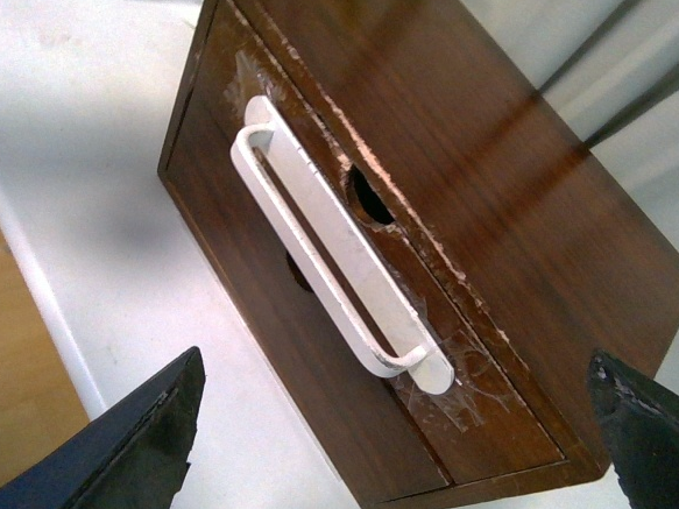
the spot at pixel x=94, y=205 distance from viewpoint - 39.7cm
dark wooden chest in frame - yes
